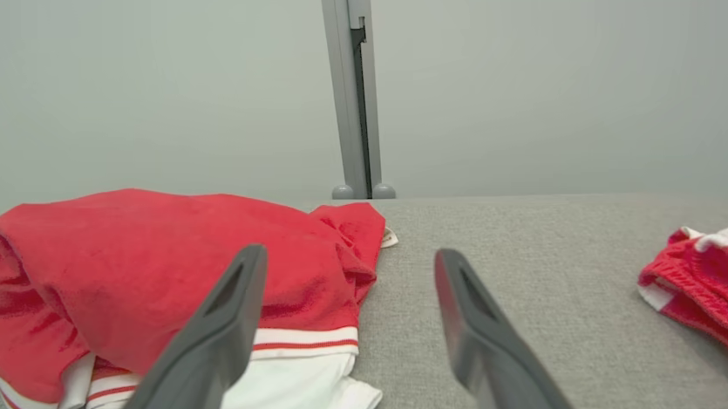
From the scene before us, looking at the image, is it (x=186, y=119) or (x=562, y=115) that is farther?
(x=186, y=119)

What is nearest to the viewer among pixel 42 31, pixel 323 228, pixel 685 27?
pixel 323 228

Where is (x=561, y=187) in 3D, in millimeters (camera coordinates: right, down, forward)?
(311, -27, 684)

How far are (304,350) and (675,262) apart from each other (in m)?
0.227

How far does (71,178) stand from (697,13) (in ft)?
3.438

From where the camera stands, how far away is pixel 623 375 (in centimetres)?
21.7

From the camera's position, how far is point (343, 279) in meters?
0.243

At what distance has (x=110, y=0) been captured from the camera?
0.650 metres

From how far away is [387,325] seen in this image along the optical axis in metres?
0.258

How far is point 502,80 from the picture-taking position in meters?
0.626

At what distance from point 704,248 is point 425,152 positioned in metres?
0.465

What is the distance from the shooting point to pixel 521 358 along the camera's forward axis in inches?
2.87

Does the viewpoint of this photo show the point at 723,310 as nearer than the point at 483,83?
Yes

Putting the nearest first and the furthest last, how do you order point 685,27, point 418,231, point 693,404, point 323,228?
1. point 693,404
2. point 323,228
3. point 418,231
4. point 685,27

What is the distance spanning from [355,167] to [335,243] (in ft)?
1.569

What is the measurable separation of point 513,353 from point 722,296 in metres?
0.240

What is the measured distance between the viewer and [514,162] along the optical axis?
679 mm

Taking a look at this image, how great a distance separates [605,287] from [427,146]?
0.439 metres

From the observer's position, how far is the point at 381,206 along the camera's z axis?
42.4 cm

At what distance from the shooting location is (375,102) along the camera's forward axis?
67.0 cm

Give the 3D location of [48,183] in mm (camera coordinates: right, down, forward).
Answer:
(-633, -43, 835)

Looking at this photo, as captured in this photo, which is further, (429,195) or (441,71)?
(429,195)

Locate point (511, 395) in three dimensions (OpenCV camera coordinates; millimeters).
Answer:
(24, 31, 68)
